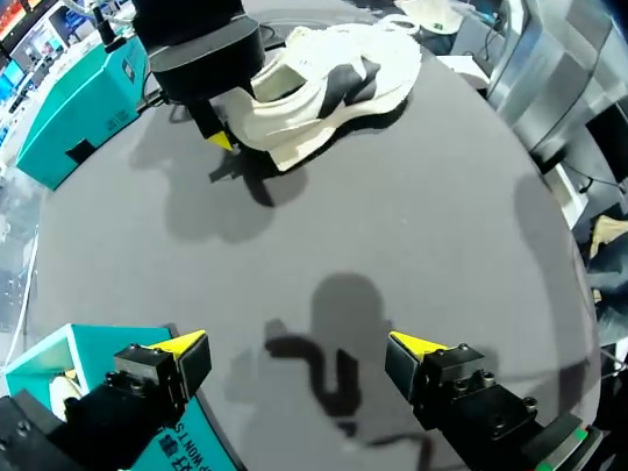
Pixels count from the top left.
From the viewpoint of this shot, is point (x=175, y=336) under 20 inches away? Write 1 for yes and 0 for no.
1
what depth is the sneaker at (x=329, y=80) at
Depth: 8.5 inches.
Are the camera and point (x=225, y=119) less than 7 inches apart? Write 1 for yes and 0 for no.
0
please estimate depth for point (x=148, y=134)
13.0 inches.
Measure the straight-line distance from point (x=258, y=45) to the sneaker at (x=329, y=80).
Looks like 3.7 inches.
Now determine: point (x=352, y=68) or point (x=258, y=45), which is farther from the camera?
Looks like point (x=352, y=68).
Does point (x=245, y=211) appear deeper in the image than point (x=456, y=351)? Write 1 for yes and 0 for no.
1
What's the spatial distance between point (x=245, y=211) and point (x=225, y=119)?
About 4.2 inches, straight-line.
